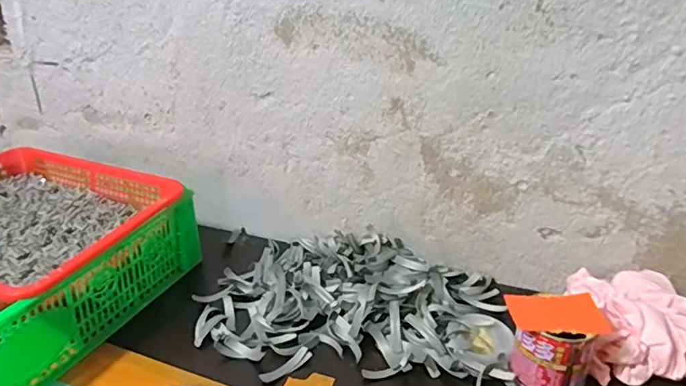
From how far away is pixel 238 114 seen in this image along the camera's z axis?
66.8 cm

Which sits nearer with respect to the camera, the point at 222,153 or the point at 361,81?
the point at 361,81

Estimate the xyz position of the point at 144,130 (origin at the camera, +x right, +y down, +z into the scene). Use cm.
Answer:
(-28.1, -8.9, 72.9)

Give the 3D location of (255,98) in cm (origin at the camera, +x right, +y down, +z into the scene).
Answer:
(-11.0, -11.8, 64.9)

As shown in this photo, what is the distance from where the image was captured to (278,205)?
2.322 ft

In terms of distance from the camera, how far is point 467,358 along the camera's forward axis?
50.7 centimetres

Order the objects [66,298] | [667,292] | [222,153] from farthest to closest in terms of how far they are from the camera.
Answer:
[222,153] > [667,292] > [66,298]

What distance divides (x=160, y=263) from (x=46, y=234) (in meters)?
0.139

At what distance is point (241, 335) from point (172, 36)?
38.2cm

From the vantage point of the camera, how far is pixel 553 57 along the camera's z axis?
52.1 centimetres

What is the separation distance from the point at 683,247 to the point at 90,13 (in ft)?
2.477

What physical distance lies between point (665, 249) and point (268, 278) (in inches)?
16.80

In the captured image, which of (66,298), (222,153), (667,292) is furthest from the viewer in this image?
(222,153)

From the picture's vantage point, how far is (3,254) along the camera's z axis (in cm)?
58.3

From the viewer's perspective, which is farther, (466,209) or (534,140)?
(466,209)

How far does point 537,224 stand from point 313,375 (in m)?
0.298

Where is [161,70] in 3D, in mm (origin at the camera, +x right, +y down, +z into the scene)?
(-238, -161, 679)

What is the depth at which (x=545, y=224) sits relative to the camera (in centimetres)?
59.5

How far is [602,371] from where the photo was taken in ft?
1.608

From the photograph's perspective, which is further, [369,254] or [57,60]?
[57,60]

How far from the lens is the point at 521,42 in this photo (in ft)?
1.718

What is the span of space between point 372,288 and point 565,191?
231 mm

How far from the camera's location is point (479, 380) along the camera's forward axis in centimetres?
48.6
